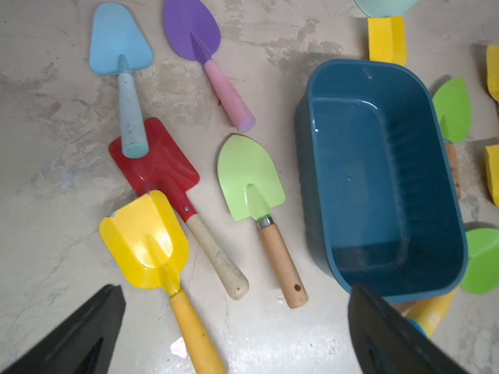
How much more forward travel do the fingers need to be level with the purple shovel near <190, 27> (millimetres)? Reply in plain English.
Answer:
Close to 300mm.
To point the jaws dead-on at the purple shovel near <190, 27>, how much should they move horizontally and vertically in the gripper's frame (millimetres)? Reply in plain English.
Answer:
62mm left and 95mm up, roughly.
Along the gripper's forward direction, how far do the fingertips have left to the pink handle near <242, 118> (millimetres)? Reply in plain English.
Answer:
Approximately 204mm.
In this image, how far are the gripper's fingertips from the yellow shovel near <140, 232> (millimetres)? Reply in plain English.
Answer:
178mm away.
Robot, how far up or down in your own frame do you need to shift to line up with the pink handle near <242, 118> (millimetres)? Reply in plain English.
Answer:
You need 6mm up.
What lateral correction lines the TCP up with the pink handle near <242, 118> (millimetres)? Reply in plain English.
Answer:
About 6mm right, I think.
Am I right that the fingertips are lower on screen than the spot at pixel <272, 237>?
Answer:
Yes.
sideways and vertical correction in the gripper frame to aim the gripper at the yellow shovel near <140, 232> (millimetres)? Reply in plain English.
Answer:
It's 98mm left and 81mm down in the gripper's frame.
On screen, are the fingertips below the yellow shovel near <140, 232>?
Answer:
Yes.
